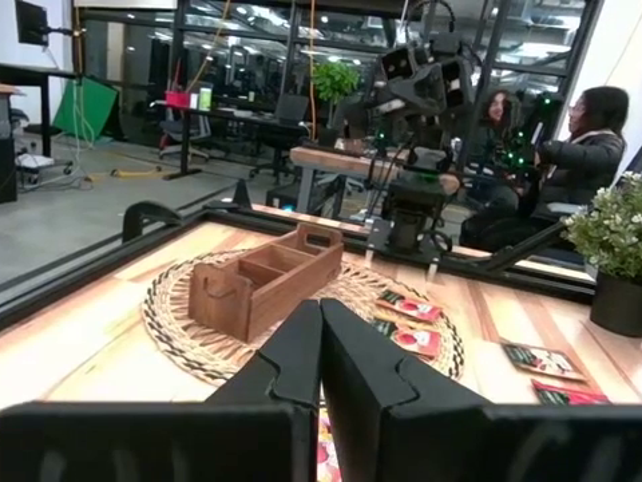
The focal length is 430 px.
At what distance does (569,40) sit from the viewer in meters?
3.894

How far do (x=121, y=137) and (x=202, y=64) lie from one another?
1244 mm

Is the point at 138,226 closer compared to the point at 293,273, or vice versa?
the point at 293,273

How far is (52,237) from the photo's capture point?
2632 millimetres

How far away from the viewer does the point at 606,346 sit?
58.7cm

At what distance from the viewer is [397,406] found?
0.059m

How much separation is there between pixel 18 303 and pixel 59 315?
1.57 inches

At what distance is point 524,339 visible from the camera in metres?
0.565

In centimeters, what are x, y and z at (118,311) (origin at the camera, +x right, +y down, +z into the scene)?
(-22.1, 7.7, 45.3)

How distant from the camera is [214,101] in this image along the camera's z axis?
429.7cm

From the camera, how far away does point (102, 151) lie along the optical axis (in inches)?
186.84

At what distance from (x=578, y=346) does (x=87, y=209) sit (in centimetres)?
347.0

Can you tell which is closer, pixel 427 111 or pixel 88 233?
pixel 427 111

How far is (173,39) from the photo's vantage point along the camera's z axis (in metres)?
4.294

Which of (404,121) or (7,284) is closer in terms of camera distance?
(404,121)

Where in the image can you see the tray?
[258, 273]

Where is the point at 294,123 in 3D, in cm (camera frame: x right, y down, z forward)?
(-22.8, -98.2, 364.7)

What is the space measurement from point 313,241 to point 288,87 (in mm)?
3682
